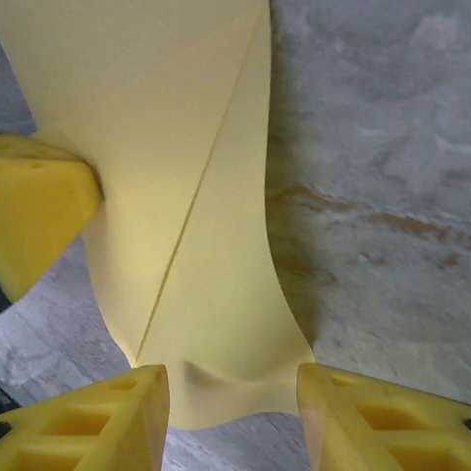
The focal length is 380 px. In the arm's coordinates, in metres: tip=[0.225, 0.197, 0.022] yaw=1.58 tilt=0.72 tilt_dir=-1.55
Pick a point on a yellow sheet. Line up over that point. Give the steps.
Yellow sheet: at (149, 88)
Where the gripper would land: (254, 365)
Offset right in the image ≈ -0.030 m
Offset up in the image ≈ 0.065 m
Image right, in the arm's axes = (cos(yaw), sin(yaw)) = (cos(1.58), sin(1.58)) = (-0.009, 1.000)
Image up, in the arm's axes = (-sin(yaw), cos(yaw)) = (-1.000, -0.009)
Move = offset right × image right + offset up × image up = -0.030 × (-0.009, 1.000) + 0.065 × (-1.000, -0.009) = (-0.065, -0.031) m
Goal = tip + move = (0.225, 0.197) + (-0.065, -0.031) = (0.160, 0.166) m
Distance to move = √((-0.065)² + (-0.031)²) = 0.072 m
Lined up before the move (within 0.02 m)? 0.072 ≥ 0.02, so no
